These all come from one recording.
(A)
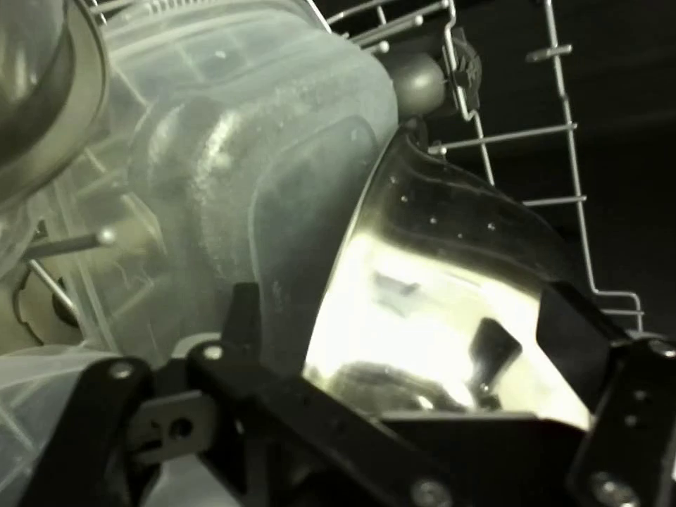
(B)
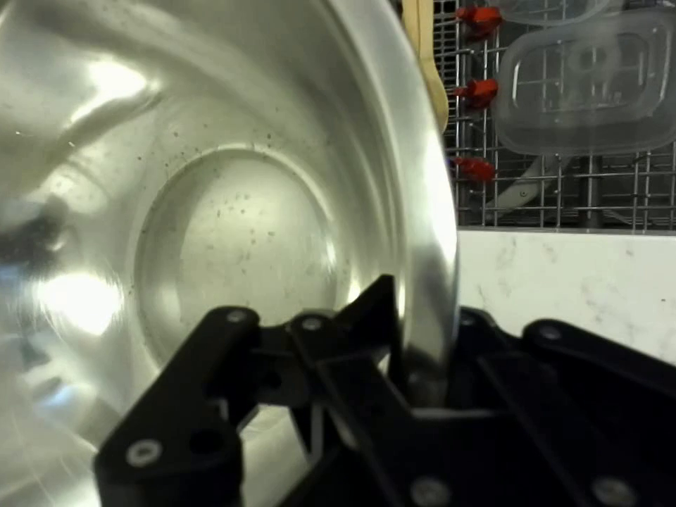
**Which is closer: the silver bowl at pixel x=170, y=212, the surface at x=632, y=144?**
the silver bowl at pixel x=170, y=212

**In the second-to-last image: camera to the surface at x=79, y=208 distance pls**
6.0 inches

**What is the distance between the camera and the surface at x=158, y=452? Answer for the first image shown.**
4.4 inches

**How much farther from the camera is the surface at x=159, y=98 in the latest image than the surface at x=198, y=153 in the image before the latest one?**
2.5 inches

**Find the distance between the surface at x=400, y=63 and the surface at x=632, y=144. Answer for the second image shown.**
22.5 inches

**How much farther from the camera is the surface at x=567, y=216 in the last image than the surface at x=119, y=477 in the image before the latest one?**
23.4 inches

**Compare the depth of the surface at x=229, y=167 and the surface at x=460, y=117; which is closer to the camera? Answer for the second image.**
the surface at x=229, y=167

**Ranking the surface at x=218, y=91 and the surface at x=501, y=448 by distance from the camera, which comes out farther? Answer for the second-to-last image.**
the surface at x=218, y=91

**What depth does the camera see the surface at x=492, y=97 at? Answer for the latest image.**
26.5 inches

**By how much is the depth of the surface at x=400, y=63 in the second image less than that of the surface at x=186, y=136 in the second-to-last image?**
1.3 inches

